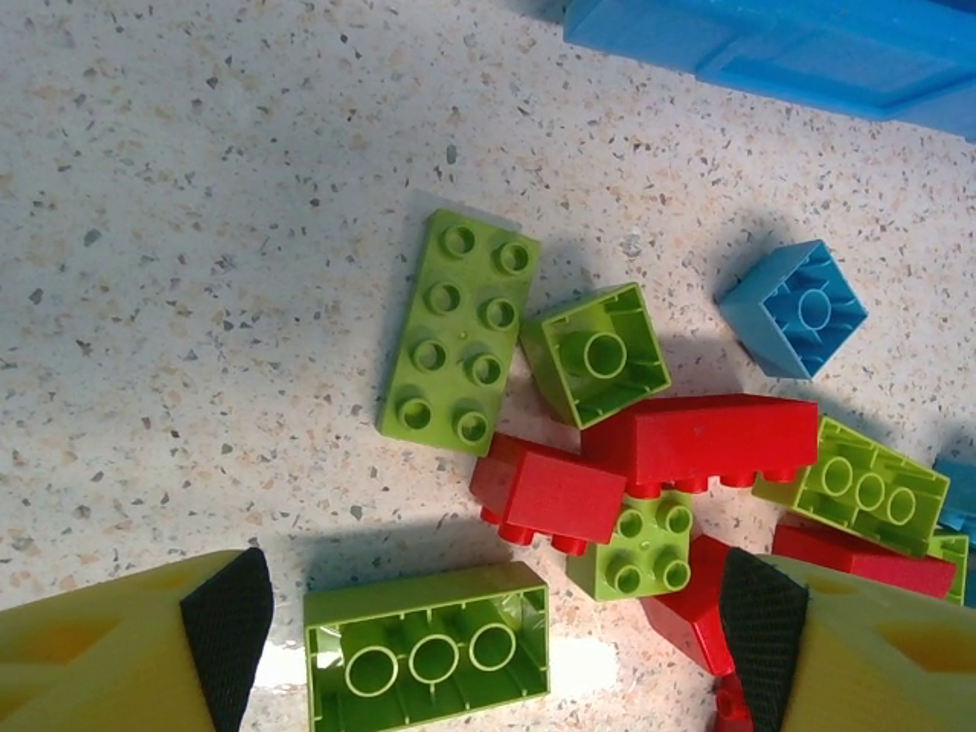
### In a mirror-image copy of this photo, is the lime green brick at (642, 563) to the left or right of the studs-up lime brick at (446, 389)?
Left.

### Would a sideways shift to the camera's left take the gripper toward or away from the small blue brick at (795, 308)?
Away from.

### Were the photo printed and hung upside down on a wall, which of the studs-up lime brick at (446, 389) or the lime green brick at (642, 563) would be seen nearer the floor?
The studs-up lime brick.

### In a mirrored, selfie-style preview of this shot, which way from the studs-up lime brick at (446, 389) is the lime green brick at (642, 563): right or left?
Left.

